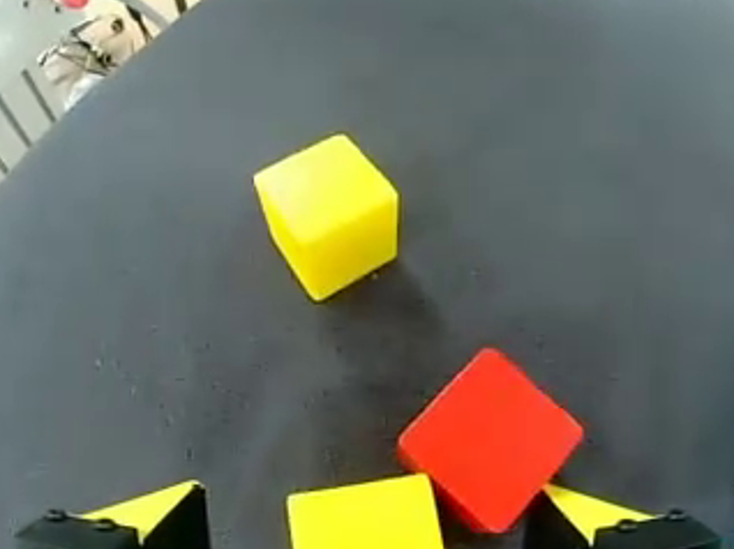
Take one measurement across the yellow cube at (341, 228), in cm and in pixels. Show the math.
Actual size ≈ 4.0 cm
Opposite edges: (299, 154), (368, 274)
Size in the image = √((368 - 299)² + (274 - 154)²) = 138 px
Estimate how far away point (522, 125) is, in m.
0.17
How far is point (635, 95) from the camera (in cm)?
18.5
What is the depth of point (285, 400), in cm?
13.0
